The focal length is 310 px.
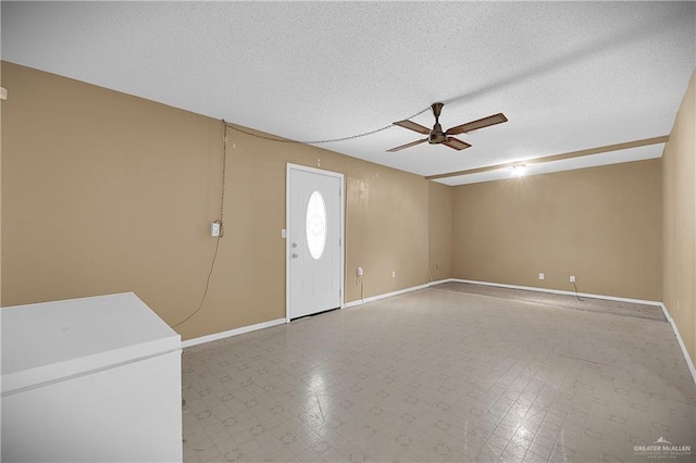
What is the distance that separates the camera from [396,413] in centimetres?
213

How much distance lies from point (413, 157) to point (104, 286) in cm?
446

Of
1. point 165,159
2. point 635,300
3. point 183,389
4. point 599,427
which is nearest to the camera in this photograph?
point 599,427

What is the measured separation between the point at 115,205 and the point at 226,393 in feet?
6.53

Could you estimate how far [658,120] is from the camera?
11.4 ft

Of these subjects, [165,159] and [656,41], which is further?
[165,159]

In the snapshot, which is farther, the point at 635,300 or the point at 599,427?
the point at 635,300

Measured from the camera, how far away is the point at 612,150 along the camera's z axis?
455 cm

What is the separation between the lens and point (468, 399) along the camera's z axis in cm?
231

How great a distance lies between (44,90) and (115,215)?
1119 mm

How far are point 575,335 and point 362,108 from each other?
12.0 ft

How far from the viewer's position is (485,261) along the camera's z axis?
7234mm

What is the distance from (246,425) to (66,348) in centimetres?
143

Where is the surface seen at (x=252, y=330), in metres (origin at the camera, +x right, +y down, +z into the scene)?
(-1.18, 1.24, 3.81)

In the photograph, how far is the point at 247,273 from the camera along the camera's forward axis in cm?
379

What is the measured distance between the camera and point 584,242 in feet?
19.1

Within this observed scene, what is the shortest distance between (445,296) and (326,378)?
156 inches

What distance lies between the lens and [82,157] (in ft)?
8.82

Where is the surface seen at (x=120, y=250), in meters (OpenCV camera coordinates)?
(-2.14, 0.18, 2.88)

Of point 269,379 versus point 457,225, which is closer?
point 269,379

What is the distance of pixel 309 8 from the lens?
182 centimetres

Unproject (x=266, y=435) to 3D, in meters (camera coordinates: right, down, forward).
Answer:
(-0.51, 1.27, 1.92)

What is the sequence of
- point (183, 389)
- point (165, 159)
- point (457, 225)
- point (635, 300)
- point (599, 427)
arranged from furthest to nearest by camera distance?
point (457, 225), point (635, 300), point (165, 159), point (183, 389), point (599, 427)
